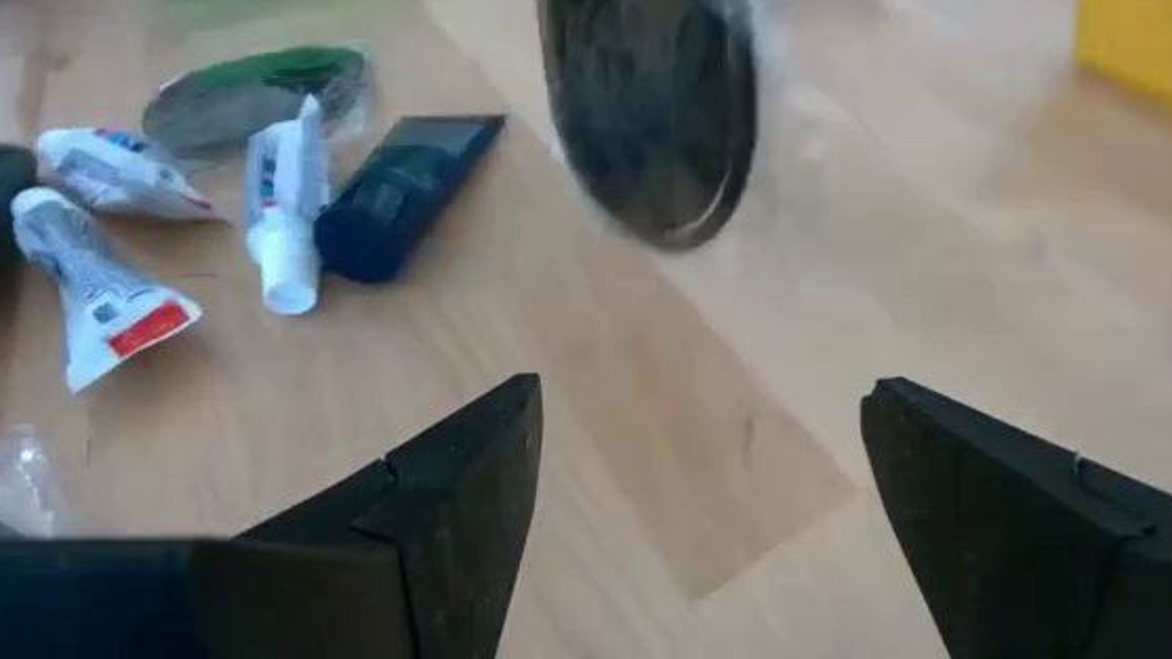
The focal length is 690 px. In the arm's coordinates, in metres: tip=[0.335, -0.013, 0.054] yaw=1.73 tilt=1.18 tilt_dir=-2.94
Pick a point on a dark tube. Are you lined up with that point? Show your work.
Dark tube: pixel (405, 192)
Going straight down, the gripper lands at: (710, 566)
Offset right in the image ≈ -0.088 m
Offset up in the image ≈ 0.113 m
Image right, in the arm's axes = (cos(yaw), sin(yaw)) = (cos(1.73), sin(1.73)) = (-0.159, 0.987)
Image up, in the arm's axes = (-sin(yaw), cos(yaw)) = (-0.987, -0.159)
Move = offset right × image right + offset up × image up = -0.088 × (-0.159, 0.987) + 0.113 × (-0.987, -0.159) = (-0.098, -0.105) m
Goal = tip + move = (0.335, -0.013) + (-0.098, -0.105) = (0.237, -0.118) m
Length of the move = √((-0.098)² + (-0.105)²) = 0.144 m
Lined up (within 0.02 m)? 0.144 ≥ 0.02, so no
